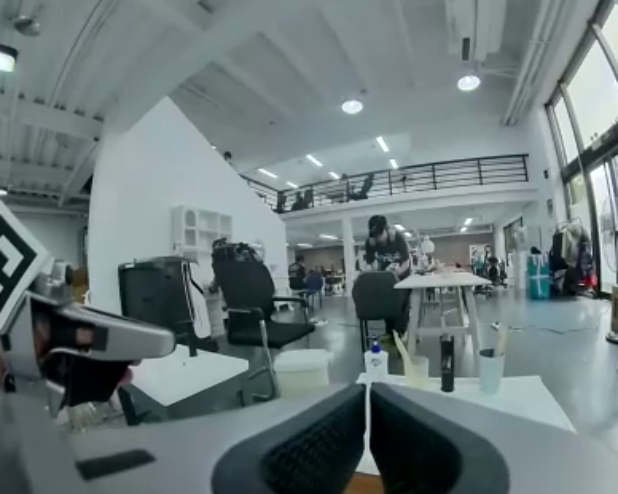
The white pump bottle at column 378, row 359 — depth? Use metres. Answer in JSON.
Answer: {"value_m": 0.67}
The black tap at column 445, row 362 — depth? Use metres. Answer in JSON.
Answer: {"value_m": 0.56}
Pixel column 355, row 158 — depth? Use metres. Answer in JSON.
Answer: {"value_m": 7.56}
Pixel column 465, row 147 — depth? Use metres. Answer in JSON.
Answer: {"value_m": 5.25}
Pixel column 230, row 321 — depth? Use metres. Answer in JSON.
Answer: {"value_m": 1.62}
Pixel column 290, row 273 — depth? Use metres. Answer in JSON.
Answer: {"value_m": 5.82}
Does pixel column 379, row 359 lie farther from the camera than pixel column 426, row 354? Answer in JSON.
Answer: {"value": false}
